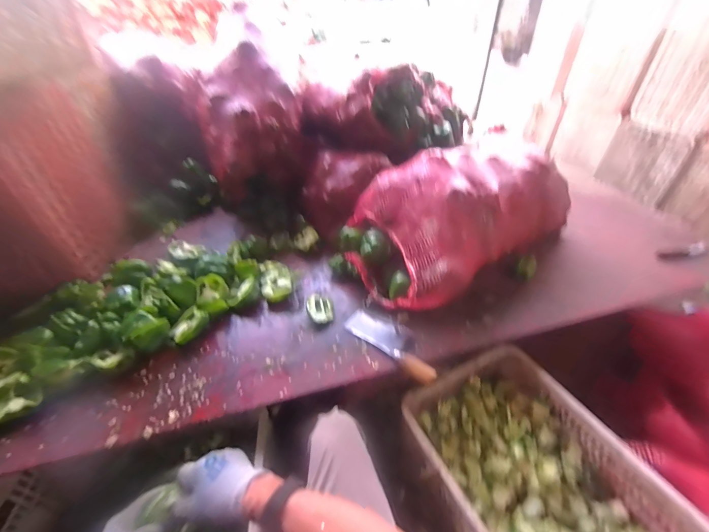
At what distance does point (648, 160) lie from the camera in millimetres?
1693

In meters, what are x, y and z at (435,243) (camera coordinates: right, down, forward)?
(0.200, -0.056, 0.794)

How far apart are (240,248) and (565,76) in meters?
2.36

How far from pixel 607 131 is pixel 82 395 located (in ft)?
8.79

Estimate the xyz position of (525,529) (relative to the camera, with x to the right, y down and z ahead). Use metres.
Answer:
(0.358, 0.553, 0.673)

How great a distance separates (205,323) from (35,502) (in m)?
0.58

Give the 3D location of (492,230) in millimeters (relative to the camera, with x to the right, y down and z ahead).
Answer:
(360, -94, 839)

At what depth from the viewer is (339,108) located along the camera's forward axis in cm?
119.7

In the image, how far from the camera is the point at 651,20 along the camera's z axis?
165.2cm

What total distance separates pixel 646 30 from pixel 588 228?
1.36m

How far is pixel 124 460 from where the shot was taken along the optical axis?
0.94 m

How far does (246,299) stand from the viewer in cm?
92.2

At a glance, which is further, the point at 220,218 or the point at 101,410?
the point at 220,218

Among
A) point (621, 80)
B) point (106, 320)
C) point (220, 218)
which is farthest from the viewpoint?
point (621, 80)

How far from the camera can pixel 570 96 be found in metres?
2.11

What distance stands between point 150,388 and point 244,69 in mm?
1191

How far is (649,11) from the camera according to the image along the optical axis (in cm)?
168.5

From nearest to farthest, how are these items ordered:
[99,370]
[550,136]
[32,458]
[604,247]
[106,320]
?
1. [32,458]
2. [99,370]
3. [106,320]
4. [604,247]
5. [550,136]

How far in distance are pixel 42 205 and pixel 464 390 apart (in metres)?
1.55

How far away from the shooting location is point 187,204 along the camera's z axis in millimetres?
1690

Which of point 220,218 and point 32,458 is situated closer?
point 32,458

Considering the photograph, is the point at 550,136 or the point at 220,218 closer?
the point at 220,218

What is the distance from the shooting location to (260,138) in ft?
3.87
